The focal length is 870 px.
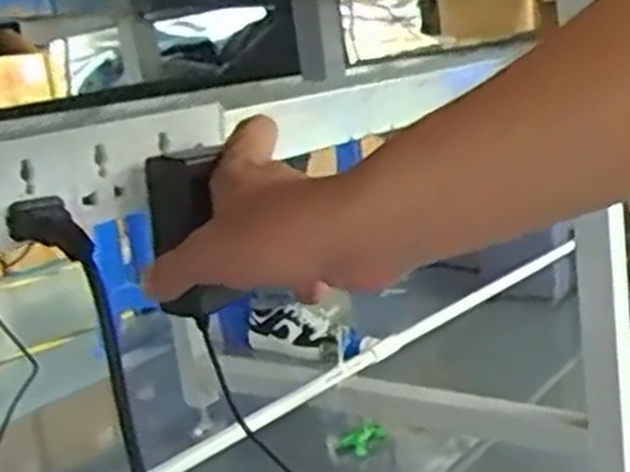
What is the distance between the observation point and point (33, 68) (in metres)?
2.765

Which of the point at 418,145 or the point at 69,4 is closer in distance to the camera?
the point at 418,145

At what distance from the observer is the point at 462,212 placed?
0.350m

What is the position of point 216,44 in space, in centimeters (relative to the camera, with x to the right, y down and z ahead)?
(-21.6, -41.8, 190.7)

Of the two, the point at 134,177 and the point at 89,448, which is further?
the point at 89,448

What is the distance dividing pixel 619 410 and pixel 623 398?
1.4cm

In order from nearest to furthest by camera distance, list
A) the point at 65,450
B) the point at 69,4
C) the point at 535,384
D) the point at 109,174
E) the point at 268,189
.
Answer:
1. the point at 268,189
2. the point at 109,174
3. the point at 69,4
4. the point at 535,384
5. the point at 65,450

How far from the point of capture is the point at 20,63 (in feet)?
8.903

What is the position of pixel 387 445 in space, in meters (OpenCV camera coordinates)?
(0.112, 0.321, 1.327)

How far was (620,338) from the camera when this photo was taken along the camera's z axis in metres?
0.998

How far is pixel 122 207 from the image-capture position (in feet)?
1.496

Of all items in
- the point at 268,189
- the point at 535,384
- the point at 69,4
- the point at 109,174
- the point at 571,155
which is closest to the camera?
the point at 571,155

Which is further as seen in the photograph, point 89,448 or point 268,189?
point 89,448

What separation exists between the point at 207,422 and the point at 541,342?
2.424 feet

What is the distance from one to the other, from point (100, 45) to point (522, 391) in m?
1.092

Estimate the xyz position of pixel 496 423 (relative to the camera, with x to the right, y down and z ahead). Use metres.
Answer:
(0.221, 0.229, 1.050)

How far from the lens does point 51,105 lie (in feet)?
3.488

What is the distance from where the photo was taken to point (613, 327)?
1018 millimetres

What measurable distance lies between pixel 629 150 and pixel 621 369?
72.7 cm

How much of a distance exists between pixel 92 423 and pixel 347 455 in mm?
1235

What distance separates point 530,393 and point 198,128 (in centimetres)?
142.7

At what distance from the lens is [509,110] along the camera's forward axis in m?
0.347

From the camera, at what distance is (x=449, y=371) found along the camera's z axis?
1730mm
